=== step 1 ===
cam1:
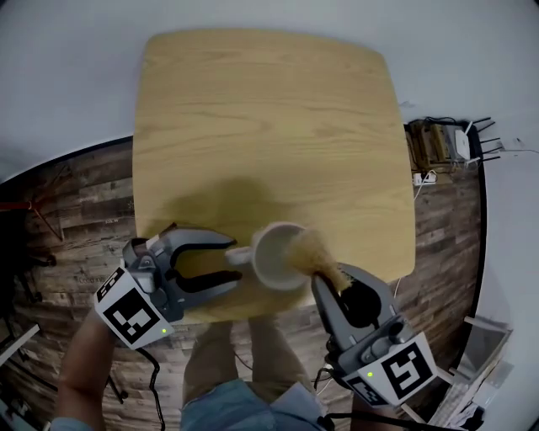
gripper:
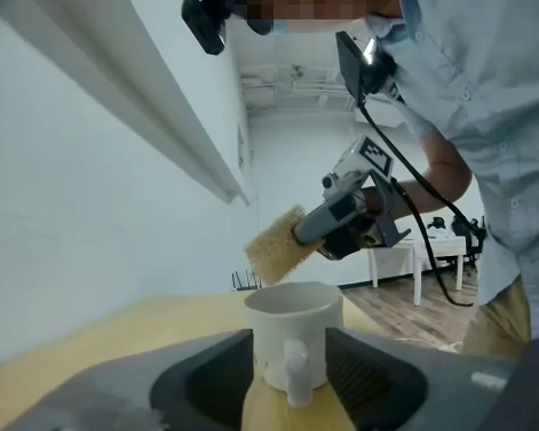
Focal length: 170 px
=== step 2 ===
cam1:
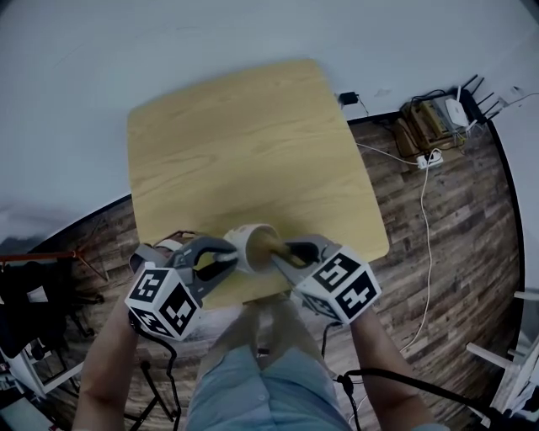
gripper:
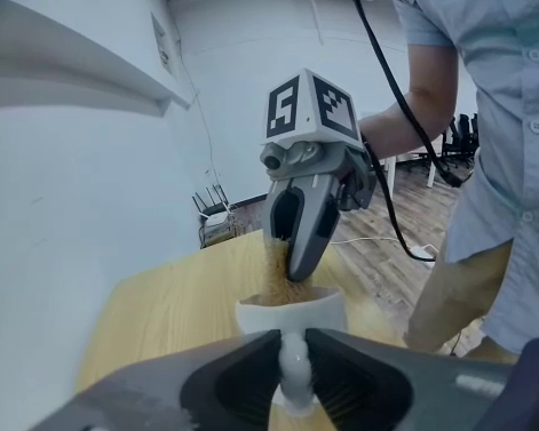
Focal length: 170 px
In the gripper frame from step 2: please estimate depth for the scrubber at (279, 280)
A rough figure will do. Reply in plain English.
The scrubber at (279, 280) sits 14 cm from the camera.
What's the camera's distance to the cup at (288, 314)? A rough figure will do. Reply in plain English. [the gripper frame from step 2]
The depth at the cup at (288, 314) is 11 cm.
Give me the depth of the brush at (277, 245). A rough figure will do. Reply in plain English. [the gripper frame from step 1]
In camera coordinates, the brush at (277, 245) has a depth of 17 cm.
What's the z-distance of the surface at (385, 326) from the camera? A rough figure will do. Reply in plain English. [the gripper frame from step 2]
Measured from the camera, the surface at (385, 326) is 16 cm away.
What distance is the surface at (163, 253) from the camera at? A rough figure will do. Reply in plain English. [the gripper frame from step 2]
The estimated depth of the surface at (163, 253) from the camera is 79 cm.
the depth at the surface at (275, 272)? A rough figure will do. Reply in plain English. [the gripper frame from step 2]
The surface at (275, 272) has a depth from the camera of 15 cm.
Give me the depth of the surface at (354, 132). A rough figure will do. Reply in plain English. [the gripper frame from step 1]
The surface at (354, 132) has a depth from the camera of 254 cm.
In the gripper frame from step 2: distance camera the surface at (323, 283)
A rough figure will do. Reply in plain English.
Along the camera's viewing axis, the surface at (323, 283) is 24 cm out.
